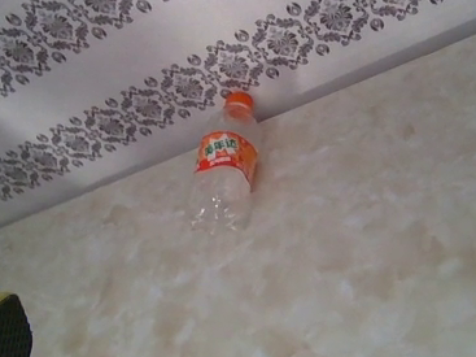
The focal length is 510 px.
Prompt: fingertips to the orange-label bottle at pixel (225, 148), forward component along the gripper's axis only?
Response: About 14.0 in.

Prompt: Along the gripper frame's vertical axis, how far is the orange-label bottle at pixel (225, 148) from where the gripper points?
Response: You'd move 6.2 in down.

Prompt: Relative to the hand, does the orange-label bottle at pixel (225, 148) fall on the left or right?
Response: Looks like left.

